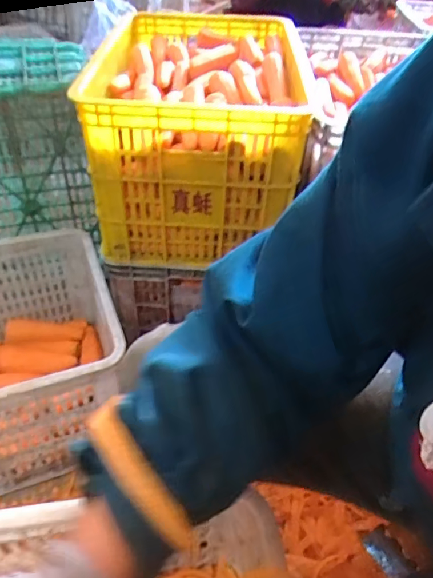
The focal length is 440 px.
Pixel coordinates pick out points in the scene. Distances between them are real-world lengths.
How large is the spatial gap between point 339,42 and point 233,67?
36.7 cm

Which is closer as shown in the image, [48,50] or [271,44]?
[271,44]

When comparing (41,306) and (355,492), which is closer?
(355,492)

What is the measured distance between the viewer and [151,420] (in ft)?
0.815

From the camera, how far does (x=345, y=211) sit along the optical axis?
9.50 inches

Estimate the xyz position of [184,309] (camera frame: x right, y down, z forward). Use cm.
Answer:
(-6.6, 4.1, 90.2)

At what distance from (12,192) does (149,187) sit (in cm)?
46.0

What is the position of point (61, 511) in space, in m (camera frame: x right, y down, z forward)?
(-0.155, 0.224, 0.439)

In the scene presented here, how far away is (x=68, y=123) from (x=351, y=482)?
3.305 feet

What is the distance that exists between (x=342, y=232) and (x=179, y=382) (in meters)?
0.127

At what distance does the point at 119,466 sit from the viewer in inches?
9.74

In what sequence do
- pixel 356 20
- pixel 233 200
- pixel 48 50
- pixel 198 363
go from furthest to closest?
pixel 356 20, pixel 48 50, pixel 233 200, pixel 198 363

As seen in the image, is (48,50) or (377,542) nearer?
(377,542)

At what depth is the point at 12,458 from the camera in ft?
2.385

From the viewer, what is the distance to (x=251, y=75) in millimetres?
771

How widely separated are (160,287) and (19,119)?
0.479 meters

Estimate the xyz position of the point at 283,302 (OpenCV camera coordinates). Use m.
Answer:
(0.042, 0.008, 0.276)

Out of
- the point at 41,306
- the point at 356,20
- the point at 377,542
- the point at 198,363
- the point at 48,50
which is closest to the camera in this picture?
the point at 198,363

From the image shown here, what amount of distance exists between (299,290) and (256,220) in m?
0.488

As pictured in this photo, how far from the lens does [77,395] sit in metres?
0.668

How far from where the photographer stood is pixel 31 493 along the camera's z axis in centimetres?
76.1

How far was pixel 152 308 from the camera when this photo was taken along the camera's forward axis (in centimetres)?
89.2

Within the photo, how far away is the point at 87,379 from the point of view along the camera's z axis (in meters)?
0.644
